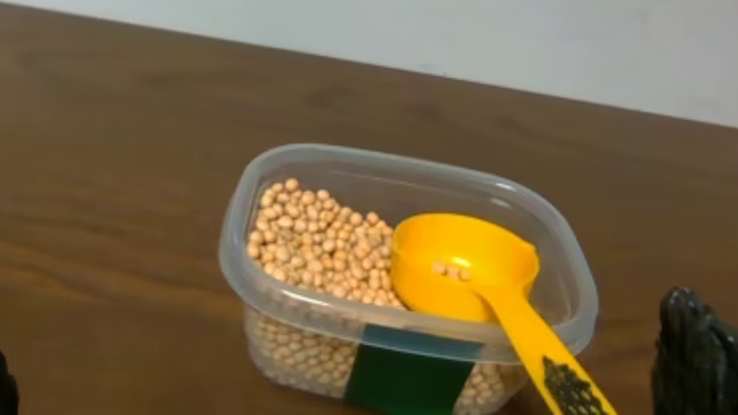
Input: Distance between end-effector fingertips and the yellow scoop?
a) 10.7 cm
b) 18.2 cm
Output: b
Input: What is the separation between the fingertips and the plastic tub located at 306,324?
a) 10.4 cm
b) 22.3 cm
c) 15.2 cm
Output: c
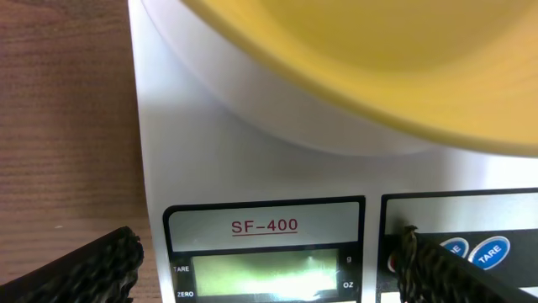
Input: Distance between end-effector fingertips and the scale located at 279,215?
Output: 1.3 cm
